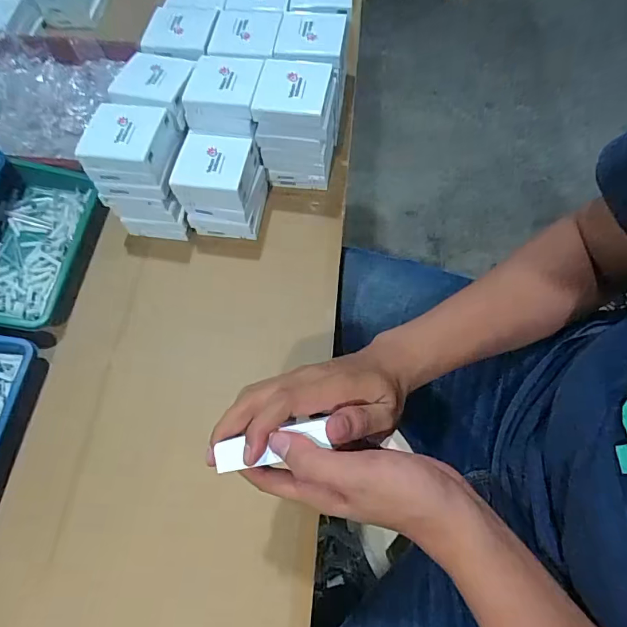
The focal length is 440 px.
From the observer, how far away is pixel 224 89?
523 millimetres

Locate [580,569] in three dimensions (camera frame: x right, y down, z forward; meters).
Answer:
(0.193, 0.186, 0.317)

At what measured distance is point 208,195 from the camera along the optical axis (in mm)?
530

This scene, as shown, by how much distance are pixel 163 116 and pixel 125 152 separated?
6.0 cm

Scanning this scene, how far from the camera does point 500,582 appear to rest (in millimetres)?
256

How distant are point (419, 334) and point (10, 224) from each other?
55.6cm

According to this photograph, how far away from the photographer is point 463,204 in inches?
63.58

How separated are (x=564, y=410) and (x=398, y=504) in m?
0.181

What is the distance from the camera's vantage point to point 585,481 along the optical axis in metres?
0.315

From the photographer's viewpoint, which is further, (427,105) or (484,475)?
(427,105)

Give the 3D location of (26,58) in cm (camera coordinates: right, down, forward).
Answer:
(-45.4, -40.3, 69.2)

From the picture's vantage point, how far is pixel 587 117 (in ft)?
5.836

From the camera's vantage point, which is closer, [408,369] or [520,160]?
[408,369]

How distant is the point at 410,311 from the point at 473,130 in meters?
1.506

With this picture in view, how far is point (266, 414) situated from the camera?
287mm

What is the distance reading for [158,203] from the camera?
21.27 inches

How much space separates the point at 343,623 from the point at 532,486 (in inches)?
10.00

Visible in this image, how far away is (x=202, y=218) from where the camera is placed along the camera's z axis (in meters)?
0.574

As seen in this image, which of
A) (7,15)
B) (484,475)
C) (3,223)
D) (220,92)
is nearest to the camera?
(484,475)

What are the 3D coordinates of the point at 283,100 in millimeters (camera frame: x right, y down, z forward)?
(-35, -250, 514)

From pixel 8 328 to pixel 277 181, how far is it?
389mm

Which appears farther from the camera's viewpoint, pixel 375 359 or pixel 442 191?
pixel 442 191

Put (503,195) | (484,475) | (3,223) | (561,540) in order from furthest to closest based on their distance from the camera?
(503,195), (3,223), (484,475), (561,540)
